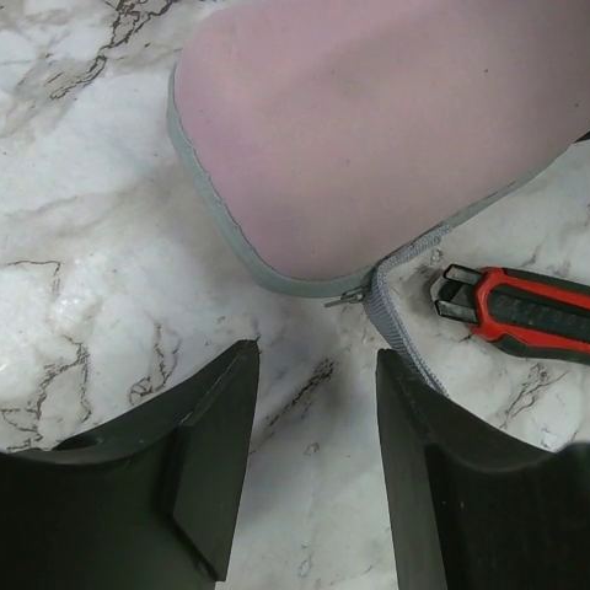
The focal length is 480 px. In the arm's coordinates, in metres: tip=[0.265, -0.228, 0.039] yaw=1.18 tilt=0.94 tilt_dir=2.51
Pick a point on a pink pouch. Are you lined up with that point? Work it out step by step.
Pink pouch: at (343, 129)
Going straight down, the gripper lands at: (295, 354)
Error right in the picture ~ -0.002 m
Error up in the picture ~ 0.058 m
Picture right, in the arm's axes = (cos(yaw), sin(yaw)) = (cos(1.18), sin(1.18)) = (0.381, 0.925)
Picture up, in the arm's axes = (-sin(yaw), cos(yaw)) = (-0.925, 0.381)
Move = error right * picture right + error up * picture up = -0.002 * (0.381, 0.925) + 0.058 * (-0.925, 0.381) = (-0.054, 0.020) m
Target = tip + move = (0.265, -0.228) + (-0.054, 0.020) = (0.211, -0.208) m
Distance to move = sqrt((-0.054)**2 + 0.020**2) = 0.058 m
Lined up (within 0.02 m)? 0.058 >= 0.02, so no
